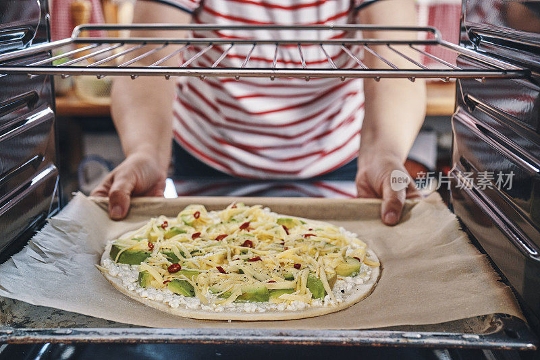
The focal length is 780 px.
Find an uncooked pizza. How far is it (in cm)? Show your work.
Pixel: (240, 265)
Opposite edges: (102, 259), (378, 270)
Size in the image = sqrt((378 - 102)**2 + (270 - 259)**2) = 276 px
Real size ~ 26.5 cm
Distance = focal length * real size / size in the image = 780 * 26.5 / 276 = 74.9 cm
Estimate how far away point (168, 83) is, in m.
1.056
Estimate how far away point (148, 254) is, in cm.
76.9
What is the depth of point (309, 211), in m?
0.877
